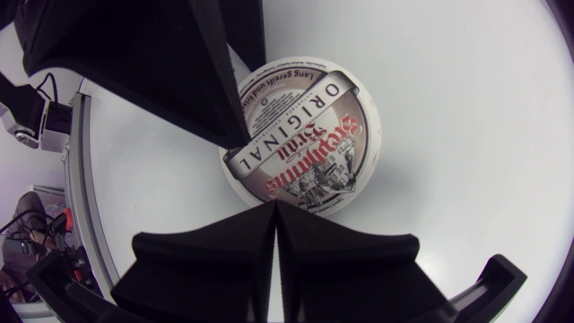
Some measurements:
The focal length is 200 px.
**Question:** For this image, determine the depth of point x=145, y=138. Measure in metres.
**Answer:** ~0.164m

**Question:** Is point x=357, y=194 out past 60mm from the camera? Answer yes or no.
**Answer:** yes

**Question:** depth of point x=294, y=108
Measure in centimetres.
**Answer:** ~11.9cm

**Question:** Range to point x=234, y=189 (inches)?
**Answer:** ~4.9in

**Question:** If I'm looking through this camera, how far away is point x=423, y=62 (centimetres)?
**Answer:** ~9.8cm

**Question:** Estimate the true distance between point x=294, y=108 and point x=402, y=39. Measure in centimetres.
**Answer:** ~9.0cm

